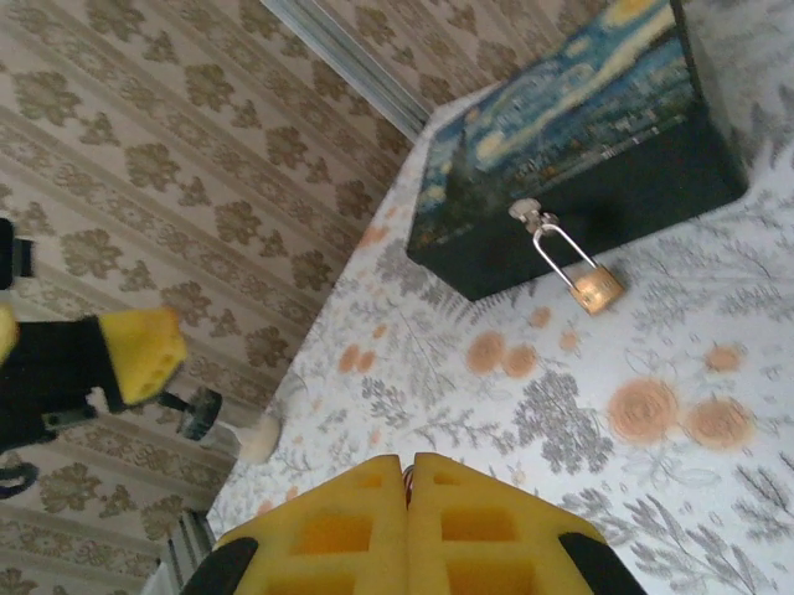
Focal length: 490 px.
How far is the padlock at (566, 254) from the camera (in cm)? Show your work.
True size ≈ 7.4 cm
Endpoints: (540, 224), (609, 304)
Apparent size = √((609 − 540)² + (304 − 224)²) = 106 px
Distance = focal length × true size ÷ apparent size = 490 × 7.4 ÷ 106 = 34.2 cm
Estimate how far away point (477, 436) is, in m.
0.376
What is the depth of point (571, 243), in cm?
34.8
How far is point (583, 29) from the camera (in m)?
0.399
